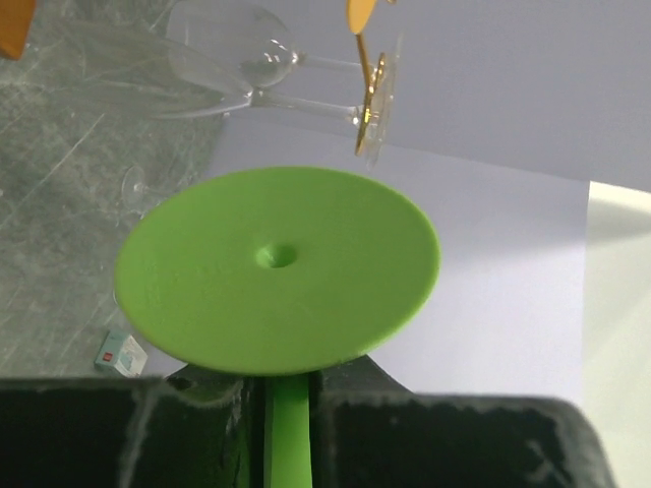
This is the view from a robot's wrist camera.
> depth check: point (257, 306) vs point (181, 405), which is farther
Point (257, 306).
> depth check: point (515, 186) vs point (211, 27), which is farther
Point (515, 186).
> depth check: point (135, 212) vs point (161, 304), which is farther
Point (135, 212).
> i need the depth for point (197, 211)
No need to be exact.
11 cm.
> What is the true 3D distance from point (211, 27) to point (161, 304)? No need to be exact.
32 cm.
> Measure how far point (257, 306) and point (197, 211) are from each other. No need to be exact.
4 cm.
